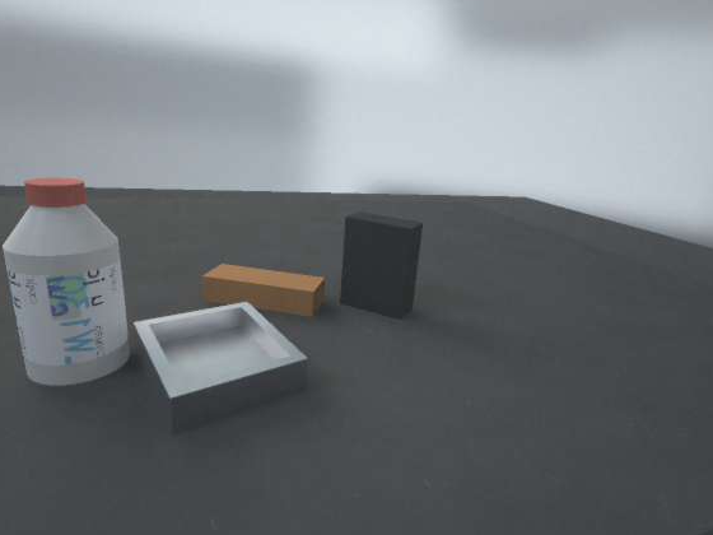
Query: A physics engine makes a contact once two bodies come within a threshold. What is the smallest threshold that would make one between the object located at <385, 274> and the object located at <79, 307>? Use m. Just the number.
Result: 0.191
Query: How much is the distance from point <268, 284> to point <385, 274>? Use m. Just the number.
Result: 0.111
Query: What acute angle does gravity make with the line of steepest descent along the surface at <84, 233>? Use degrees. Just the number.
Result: 35
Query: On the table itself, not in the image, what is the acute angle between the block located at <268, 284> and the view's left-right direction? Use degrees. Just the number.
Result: 11
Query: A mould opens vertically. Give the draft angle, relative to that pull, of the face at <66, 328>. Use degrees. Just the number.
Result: 0
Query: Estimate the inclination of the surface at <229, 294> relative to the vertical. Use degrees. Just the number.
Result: 0
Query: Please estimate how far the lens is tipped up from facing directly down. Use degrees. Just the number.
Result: 71
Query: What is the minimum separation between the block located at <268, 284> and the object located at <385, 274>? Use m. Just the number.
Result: 0.017
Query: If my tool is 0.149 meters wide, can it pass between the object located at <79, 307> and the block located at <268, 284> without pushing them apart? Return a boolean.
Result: False
